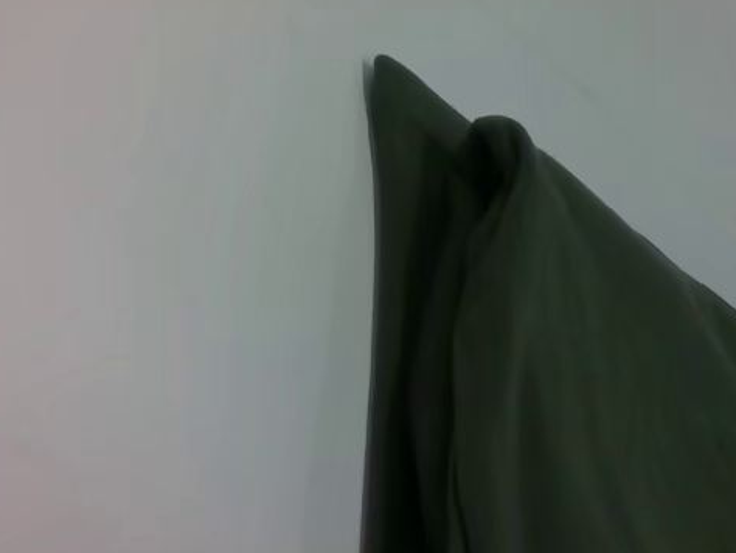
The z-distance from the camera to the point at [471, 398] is 0.26 m.
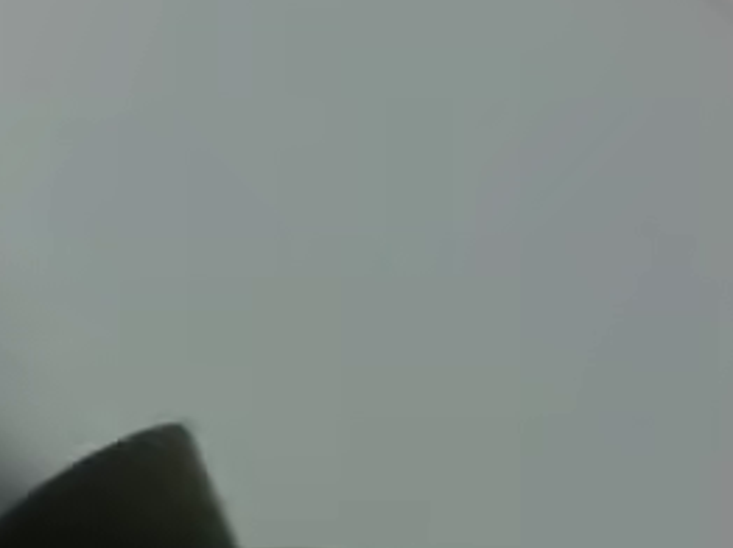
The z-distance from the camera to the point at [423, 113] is 0.36 m.
